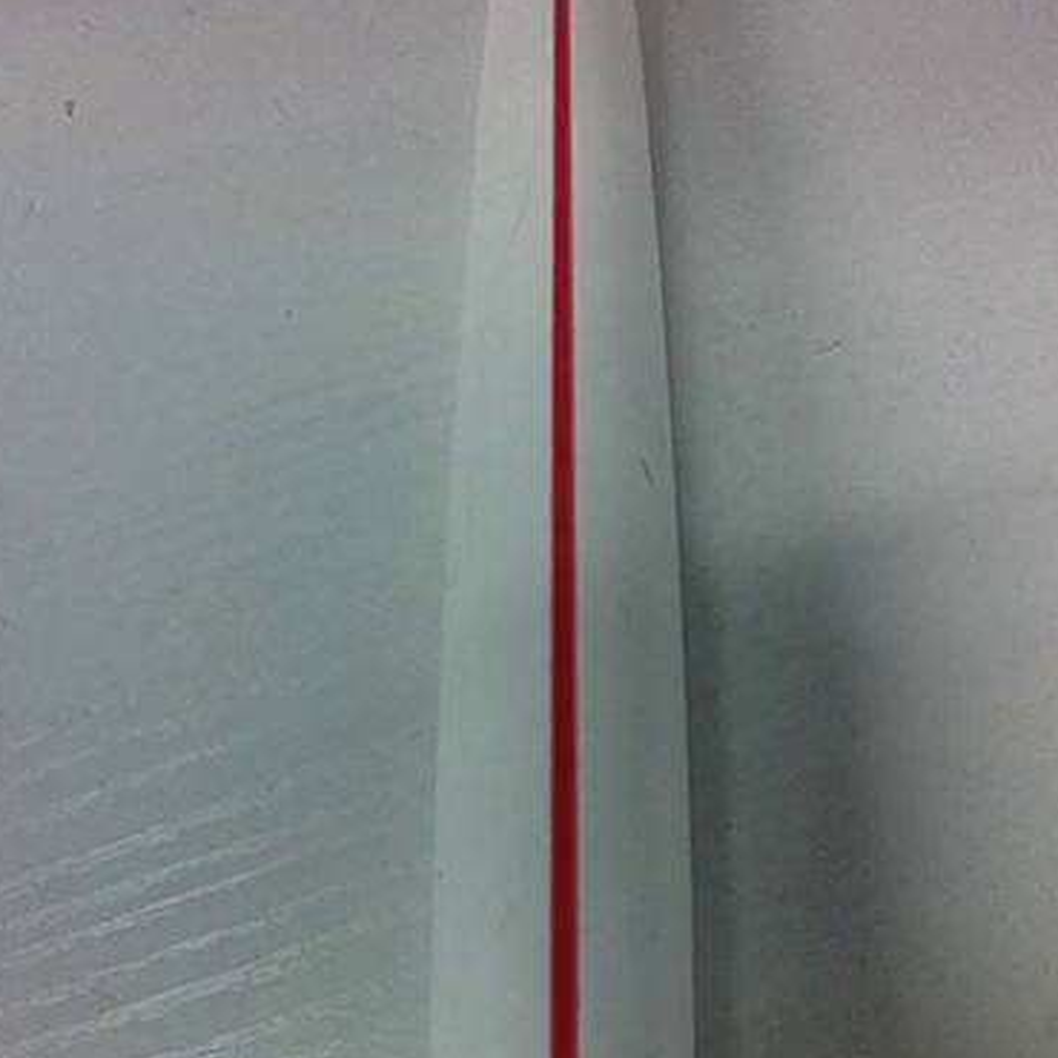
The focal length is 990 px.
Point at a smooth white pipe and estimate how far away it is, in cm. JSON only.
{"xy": [491, 1007], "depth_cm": 9.1}
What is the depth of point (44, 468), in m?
0.117
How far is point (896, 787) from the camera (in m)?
0.106
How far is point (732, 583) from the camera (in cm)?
11.4
